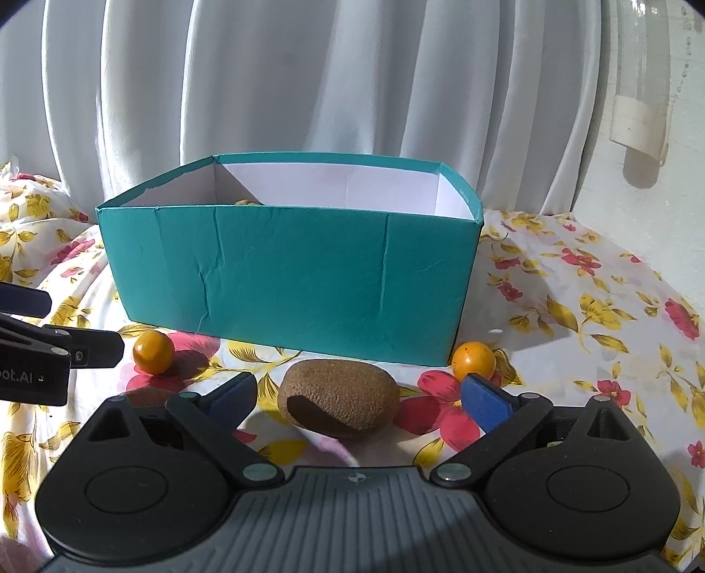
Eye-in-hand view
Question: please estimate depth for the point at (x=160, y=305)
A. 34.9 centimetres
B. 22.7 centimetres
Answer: B

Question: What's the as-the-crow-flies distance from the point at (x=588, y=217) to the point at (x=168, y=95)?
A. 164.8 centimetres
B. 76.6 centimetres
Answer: B

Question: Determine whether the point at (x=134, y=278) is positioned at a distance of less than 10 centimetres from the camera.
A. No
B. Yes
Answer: A

